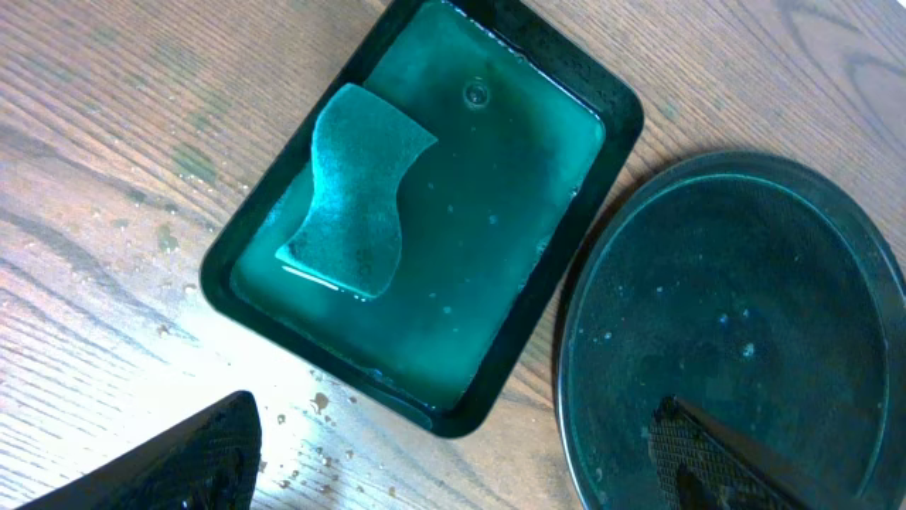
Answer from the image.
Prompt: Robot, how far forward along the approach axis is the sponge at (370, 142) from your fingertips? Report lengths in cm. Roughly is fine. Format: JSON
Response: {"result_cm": 21}

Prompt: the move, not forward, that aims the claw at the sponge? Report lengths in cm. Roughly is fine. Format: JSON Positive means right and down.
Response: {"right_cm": -5, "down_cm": -1}

